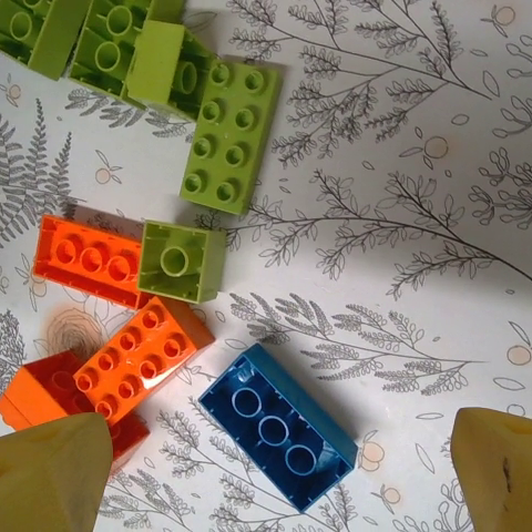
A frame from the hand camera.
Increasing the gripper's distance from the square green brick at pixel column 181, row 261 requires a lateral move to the right.
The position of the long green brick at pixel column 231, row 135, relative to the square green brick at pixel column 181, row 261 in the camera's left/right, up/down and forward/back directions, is 2.2 cm to the right, 5.5 cm up and 0.4 cm back.
